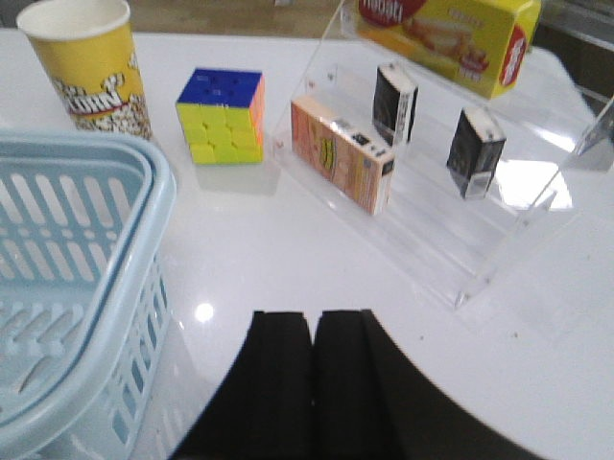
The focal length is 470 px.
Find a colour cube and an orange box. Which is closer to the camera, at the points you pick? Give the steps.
Colour cube: pixel (221, 103), depth ≈ 54.7 cm
Orange box: pixel (474, 42), depth ≈ 43.3 cm
Depths: 43.3 < 54.7
Closer: orange box
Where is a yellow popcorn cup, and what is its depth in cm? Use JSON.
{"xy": [82, 42], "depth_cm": 49.2}
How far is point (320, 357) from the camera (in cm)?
9.7
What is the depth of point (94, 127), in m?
0.580
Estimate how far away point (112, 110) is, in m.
0.565
